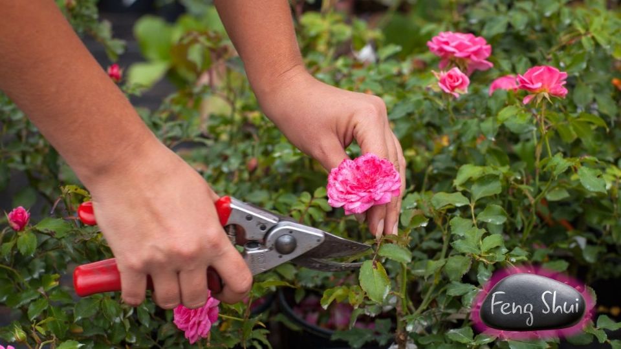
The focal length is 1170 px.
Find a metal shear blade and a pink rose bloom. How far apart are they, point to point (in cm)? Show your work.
Metal shear blade: pixel (332, 252), depth ≈ 81.2 cm
Pink rose bloom: pixel (363, 183), depth ≈ 77.0 cm
Offset across the image ≈ 5.2 cm
Depth offset = 81.2 - 77.0 = 4.2 cm
Total distance = √(offset across the image² + depth offset²) = √(5.2² + 4.2²) = 6.7 cm
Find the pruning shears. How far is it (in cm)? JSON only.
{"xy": [257, 248], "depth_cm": 78.6}
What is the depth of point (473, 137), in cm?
100.0
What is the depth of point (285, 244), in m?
0.78
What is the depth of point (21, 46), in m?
0.67
